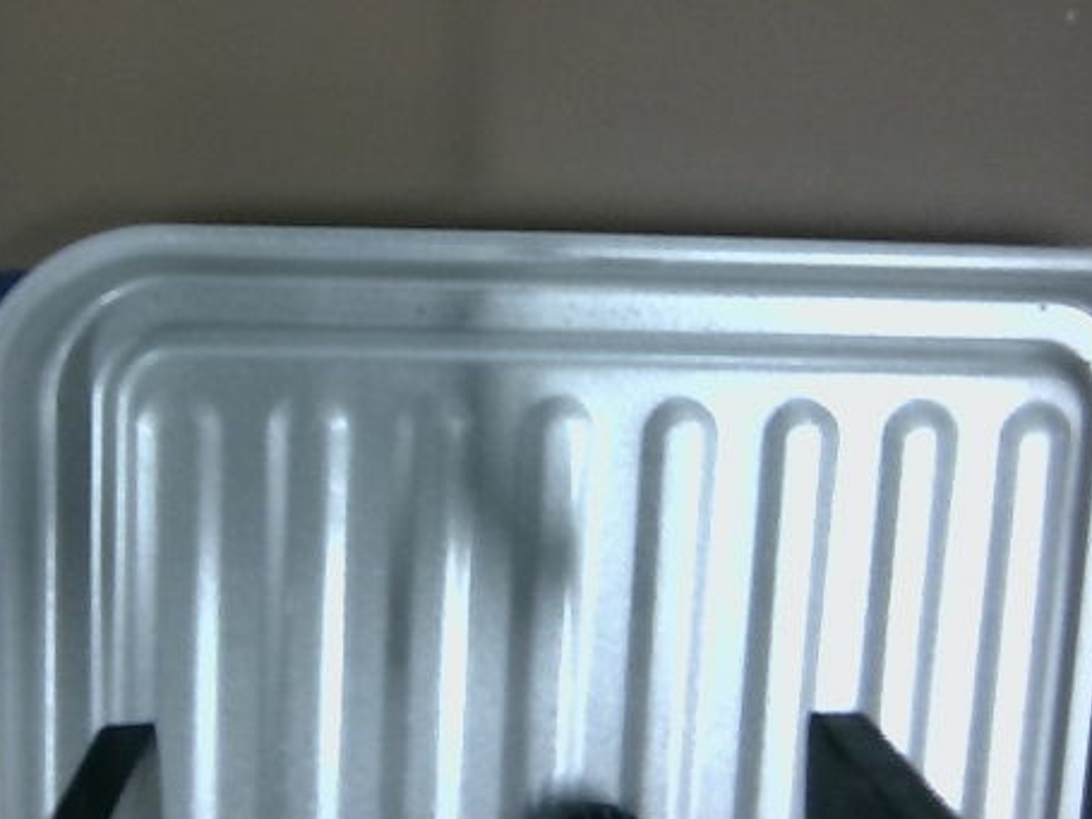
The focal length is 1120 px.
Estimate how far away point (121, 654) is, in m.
0.181
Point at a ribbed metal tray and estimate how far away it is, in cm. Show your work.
Pixel: (445, 531)
Edges: (560, 236), (560, 796)
Size in the image = 796 - 236 = 560 px
Real size: about 9.4 cm
Distance from the camera = focal length * real size / size in the image = 1120 * 9.4 / 560 = 18.8 cm
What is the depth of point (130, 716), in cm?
18.2
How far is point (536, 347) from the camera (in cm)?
18.0
